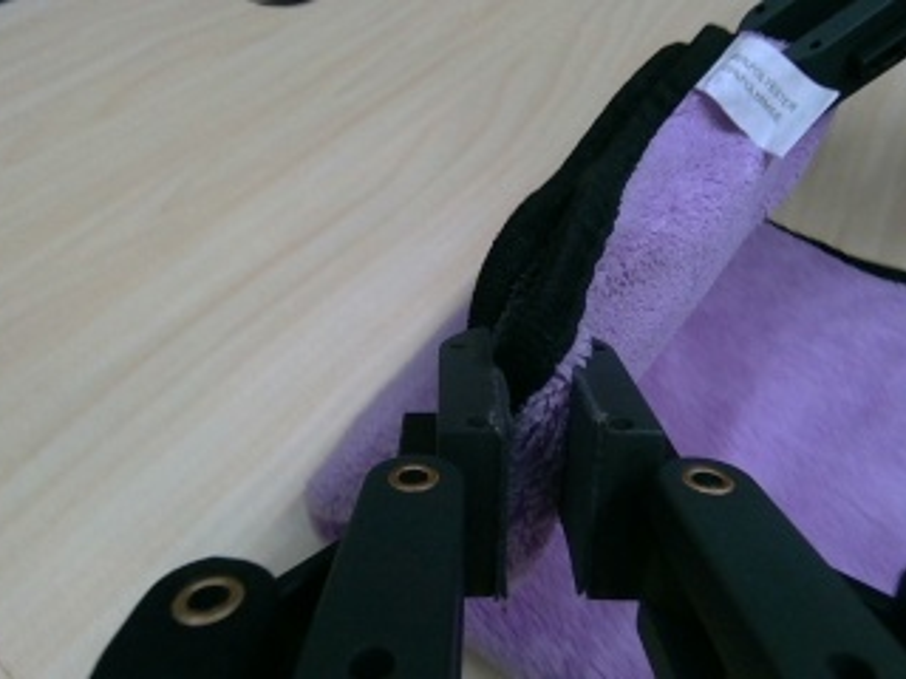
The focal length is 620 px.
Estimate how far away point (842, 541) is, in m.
0.166
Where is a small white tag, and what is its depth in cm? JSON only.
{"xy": [763, 94], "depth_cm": 16.2}
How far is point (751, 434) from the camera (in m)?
0.184
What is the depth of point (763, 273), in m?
0.229
